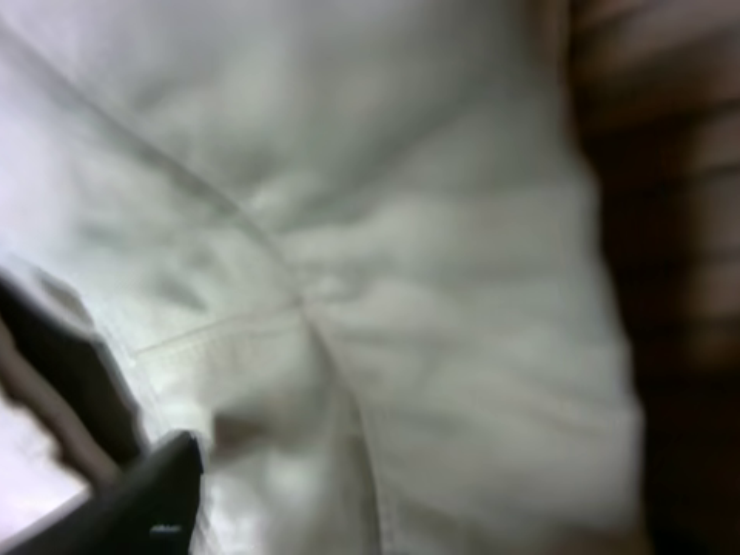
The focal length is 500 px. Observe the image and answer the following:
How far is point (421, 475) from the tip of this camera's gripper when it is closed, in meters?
0.01

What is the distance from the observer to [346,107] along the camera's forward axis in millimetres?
88

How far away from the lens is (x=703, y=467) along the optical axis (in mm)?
82

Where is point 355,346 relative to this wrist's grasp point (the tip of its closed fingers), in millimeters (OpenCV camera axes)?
(0, -21, 5)

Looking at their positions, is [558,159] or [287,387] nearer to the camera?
[558,159]

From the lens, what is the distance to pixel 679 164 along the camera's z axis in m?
0.07

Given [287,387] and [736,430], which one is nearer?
[736,430]

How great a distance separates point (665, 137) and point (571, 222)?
1.8 centimetres

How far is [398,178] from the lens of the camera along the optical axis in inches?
3.53

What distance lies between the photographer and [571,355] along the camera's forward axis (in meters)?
0.09

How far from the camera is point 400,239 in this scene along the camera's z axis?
91 millimetres

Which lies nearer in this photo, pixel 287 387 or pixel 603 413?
pixel 603 413

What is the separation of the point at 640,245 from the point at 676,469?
0.127ft

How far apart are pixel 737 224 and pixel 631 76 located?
0.086 ft

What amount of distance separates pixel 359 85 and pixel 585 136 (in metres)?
0.04

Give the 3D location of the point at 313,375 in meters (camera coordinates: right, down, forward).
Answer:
(-0.012, 0.021, 0.105)

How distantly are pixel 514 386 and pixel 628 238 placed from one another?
31 mm

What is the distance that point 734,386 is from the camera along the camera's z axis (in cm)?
7.7

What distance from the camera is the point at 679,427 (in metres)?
0.08

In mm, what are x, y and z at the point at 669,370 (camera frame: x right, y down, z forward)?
(48, 15, 82)

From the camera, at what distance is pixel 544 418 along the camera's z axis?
88mm

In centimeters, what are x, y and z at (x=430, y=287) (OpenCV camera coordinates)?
(1.1, 0.2, 9.0)

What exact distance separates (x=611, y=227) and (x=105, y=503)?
0.08 m
